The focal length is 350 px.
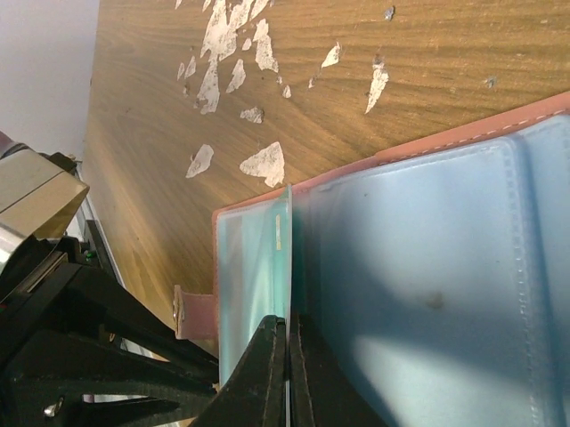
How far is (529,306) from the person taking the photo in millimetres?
69

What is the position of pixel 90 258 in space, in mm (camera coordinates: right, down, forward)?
(-218, 48, 384)

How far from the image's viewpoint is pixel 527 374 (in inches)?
2.71

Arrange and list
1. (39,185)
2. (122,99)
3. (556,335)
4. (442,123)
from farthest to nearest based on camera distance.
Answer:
(122,99) → (39,185) → (442,123) → (556,335)

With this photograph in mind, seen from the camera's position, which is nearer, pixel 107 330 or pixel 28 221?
pixel 28 221

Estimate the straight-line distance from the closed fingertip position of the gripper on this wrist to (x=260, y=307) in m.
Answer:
0.038

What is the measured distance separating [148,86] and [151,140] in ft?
0.165

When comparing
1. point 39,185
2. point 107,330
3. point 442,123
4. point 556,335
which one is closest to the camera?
point 556,335

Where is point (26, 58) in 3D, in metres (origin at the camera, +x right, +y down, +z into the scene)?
(-0.378, -0.228, 0.501)

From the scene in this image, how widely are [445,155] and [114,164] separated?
368 mm

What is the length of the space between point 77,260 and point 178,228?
0.059 metres

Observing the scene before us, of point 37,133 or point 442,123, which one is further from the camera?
point 37,133

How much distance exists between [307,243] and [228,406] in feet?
0.239

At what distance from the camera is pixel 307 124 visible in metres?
0.127

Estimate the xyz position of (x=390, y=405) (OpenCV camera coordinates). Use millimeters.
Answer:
(28, 51, 93)

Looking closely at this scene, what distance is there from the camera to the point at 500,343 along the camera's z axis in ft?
0.238

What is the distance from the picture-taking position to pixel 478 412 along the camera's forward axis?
7.6 centimetres

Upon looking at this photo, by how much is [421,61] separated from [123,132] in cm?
32.5

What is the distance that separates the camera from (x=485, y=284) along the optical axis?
0.245ft

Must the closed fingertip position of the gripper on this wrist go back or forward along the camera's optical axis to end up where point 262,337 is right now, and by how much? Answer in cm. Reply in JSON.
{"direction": "back", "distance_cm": 2.1}

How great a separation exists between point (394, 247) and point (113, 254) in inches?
13.51

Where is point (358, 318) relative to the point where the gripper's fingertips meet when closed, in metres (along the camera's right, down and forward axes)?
(0.020, -0.003, 0.005)

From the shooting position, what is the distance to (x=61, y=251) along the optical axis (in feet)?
0.579

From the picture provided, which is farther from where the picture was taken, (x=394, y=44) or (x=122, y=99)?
(x=122, y=99)

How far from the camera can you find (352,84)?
0.111 metres

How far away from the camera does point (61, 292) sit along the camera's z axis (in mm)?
147

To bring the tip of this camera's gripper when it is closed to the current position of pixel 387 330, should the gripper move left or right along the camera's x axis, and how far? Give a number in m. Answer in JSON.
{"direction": "right", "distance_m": 0.027}
